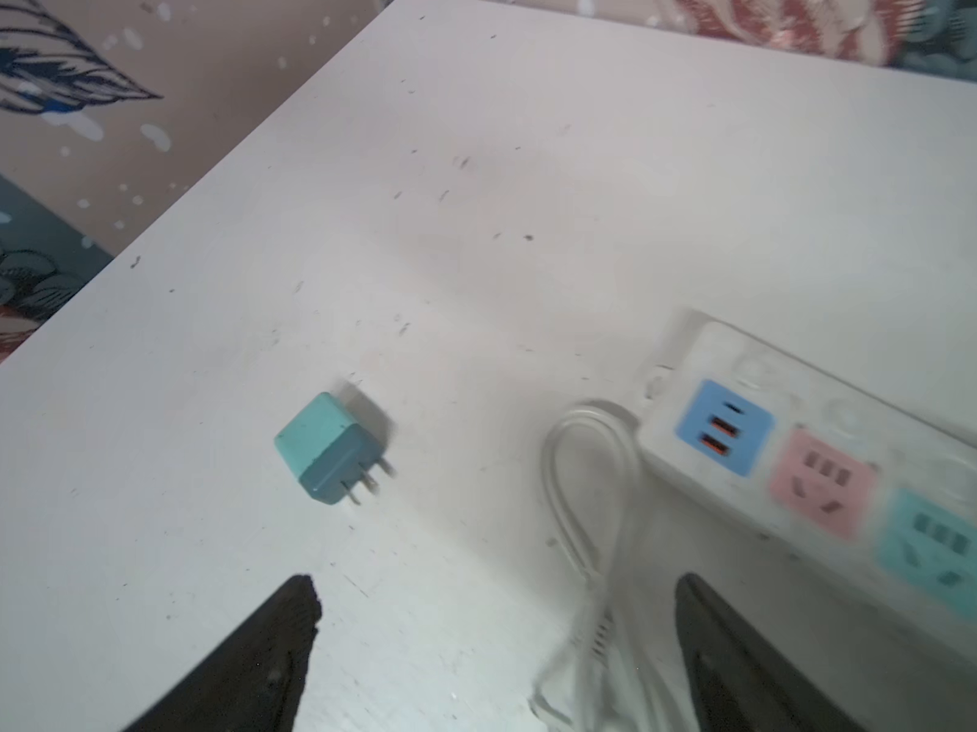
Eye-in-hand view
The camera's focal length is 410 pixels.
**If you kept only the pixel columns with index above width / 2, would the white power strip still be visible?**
yes

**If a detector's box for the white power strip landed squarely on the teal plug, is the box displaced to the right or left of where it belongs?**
left

